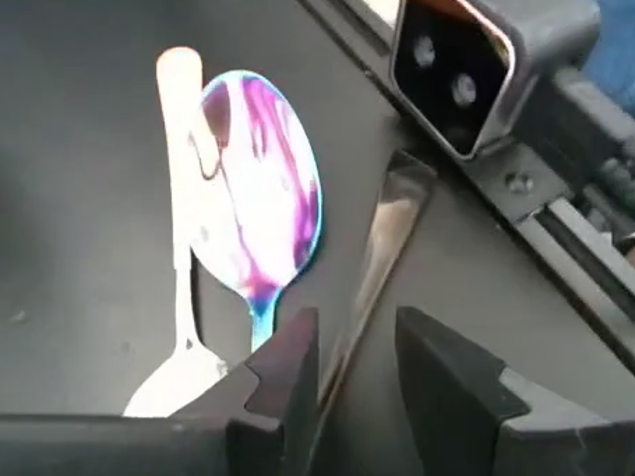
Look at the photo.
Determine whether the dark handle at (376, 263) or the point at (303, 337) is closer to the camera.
the point at (303, 337)

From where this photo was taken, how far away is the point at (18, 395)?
approximately 5 inches

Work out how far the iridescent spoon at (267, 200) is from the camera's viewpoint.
approximately 5 inches

